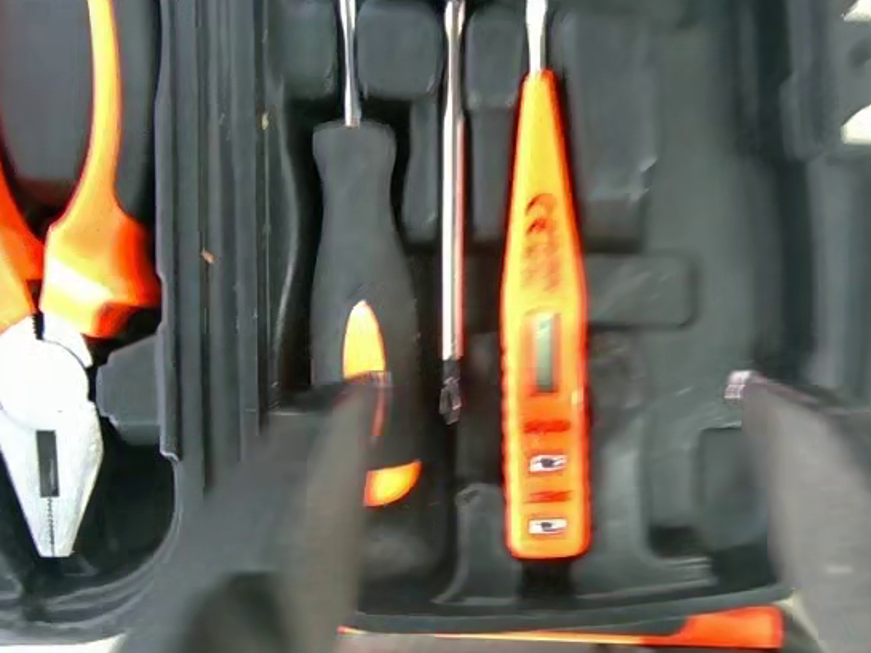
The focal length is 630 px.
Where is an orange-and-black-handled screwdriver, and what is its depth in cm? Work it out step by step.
Pixel: (545, 280)
Edges: (504, 271), (582, 270)
Size in pixels = √((582 - 504)² + (271 - 270)²) = 78 px
Physical size ≈ 1.8 cm
Distance = focal length × physical size / size in pixels = 630 × 1.8 / 78 = 14.5 cm
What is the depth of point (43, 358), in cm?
13.3
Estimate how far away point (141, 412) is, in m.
0.136
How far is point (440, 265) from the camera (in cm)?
15.1
